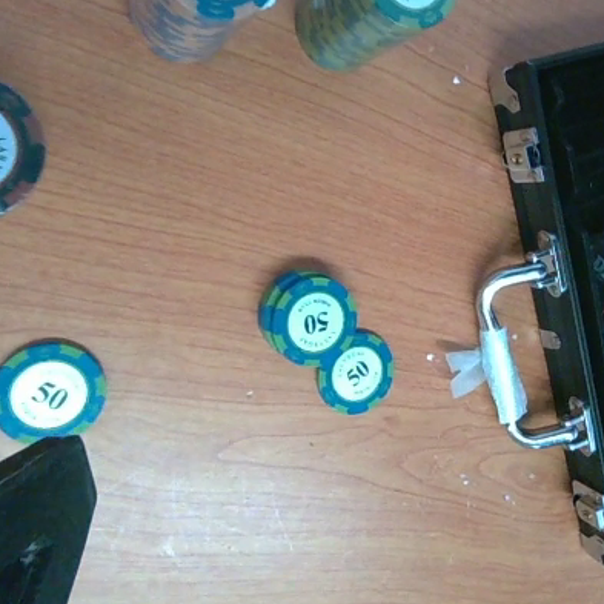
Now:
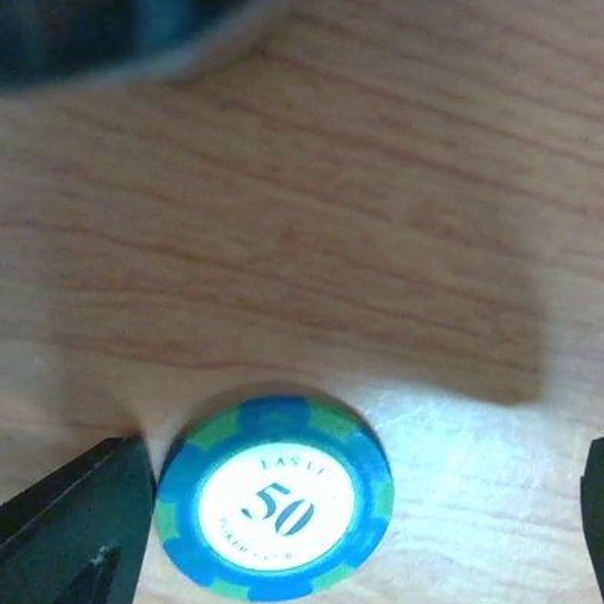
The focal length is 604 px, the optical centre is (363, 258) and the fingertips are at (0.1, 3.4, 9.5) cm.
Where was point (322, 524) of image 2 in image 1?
[72, 401]
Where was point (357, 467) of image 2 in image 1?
[85, 372]
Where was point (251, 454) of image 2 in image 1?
[34, 369]
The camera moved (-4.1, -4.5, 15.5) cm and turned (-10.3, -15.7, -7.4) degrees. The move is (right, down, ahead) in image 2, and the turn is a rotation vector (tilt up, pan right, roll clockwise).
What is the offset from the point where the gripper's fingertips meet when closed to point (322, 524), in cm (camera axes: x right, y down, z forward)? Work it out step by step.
In image 1: (72, 401)
Lens distortion: small
With the camera's turn undone = (72, 401) rotated by (10.3, 15.7, 7.4) degrees = (253, 258)
Parallax in y = 258 - 524 = -266 px
Pixels from centre = 258 - 258 = 0 px
Depth = (focal length · move down - pixels from centre · move ahead) / parallax = (604 · (-4.5) - 0 · 15.5) / (-266) = (-2718 - 0) / (-266) = -2718 / (-266) = 10.2 cm
Right of the camera = (x - centre x) · depth / focal length = (322 - 363) · 10.2 / 604 = -0.7 cm
Down from the camera = (y - centre y) · depth / focal length = (524 - 258) · 10.2 / 604 = 4.5 cm
Offset = (right, down, depth) - fingertips = (-0.7, 4.5, 10.2) - (0.1, 3.4, 9.5) = (-0.8, 1.1, 0.7) cm
Between the fingers? maybe
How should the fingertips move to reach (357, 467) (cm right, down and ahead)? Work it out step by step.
In image 1: (85, 372)
Lens distortion: small
With the camera's turn undone = (85, 372) rotated by (10.3, 15.7, 7.4) degrees = (265, 234)
Parallax in y = 234 - 467 = -233 px
Pixels from centre = 234 - 258 = -24 px
Depth = (focal length · move down - pixels from centre · move ahead) / parallax = (604 · (-4.5) - (-24) · 15.5) / (-233) = (-2718 - (-372)) / (-233) = -2346 / (-233) = 10.1 cm
Right of the camera = (x - centre x) · depth / focal length = (357 - 363) · 10.1 / 604 = -0.1 cm
Down from the camera = (y - centre y) · depth / focal length = (467 - 258) · 10.1 / 604 = 3.5 cm
Offset = (right, down, depth) - fingertips = (-0.1, 3.5, 10.1) - (0.1, 3.4, 9.5) = (-0.2, 0.1, 0.6) cm
Between the fingers? yes
